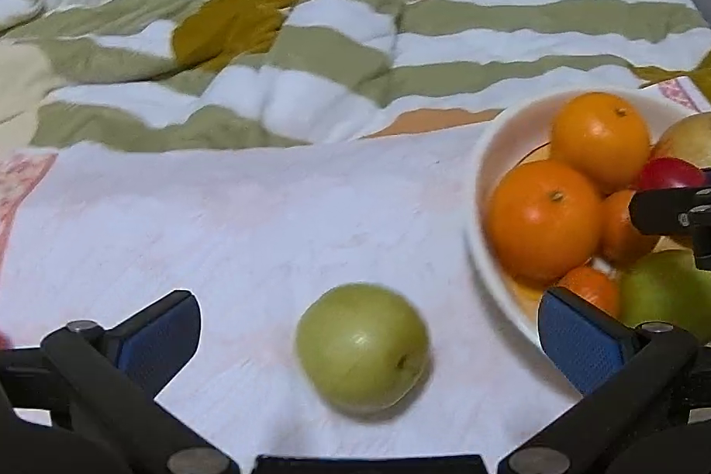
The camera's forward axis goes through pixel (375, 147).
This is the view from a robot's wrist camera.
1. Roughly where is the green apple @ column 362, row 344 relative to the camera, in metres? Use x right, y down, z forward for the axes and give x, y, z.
-0.003, 0.069, 0.217
